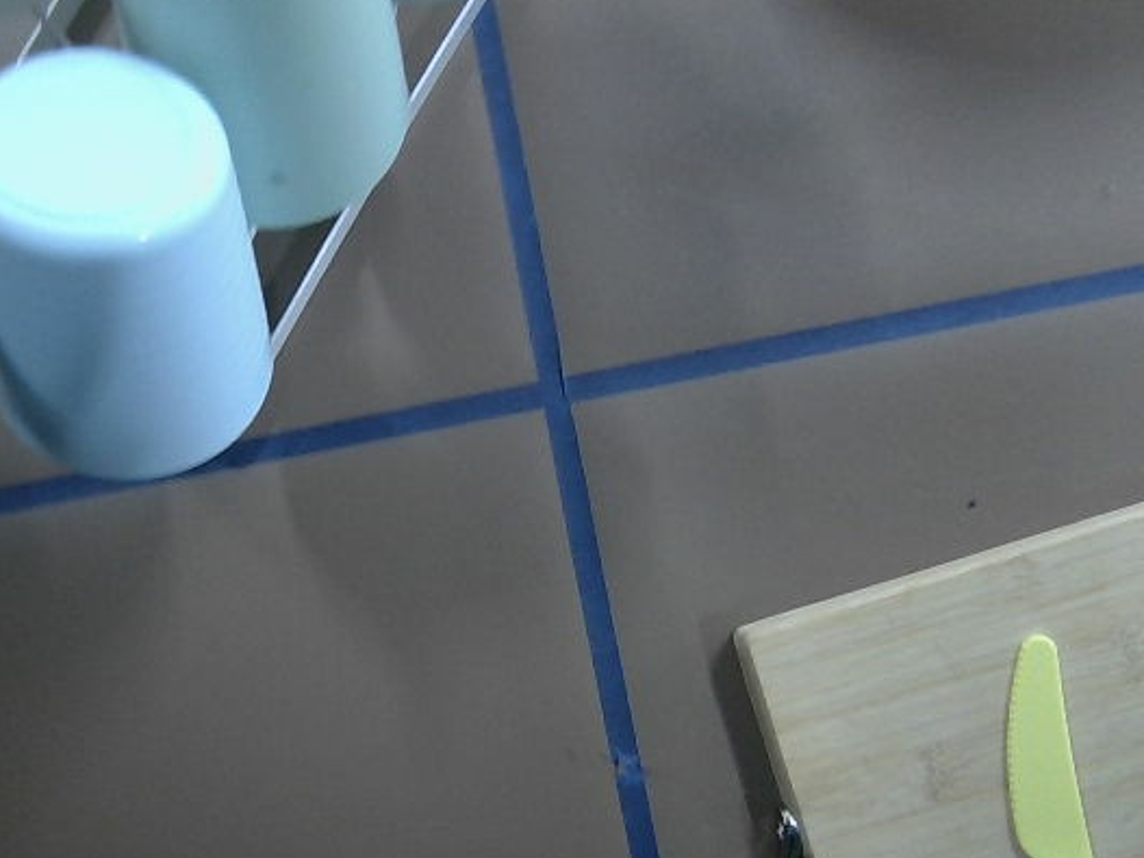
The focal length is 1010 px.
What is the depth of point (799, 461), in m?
0.359
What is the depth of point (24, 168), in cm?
20.7
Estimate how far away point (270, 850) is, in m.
0.358
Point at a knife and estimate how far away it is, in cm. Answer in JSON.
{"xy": [1045, 798], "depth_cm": 33.9}
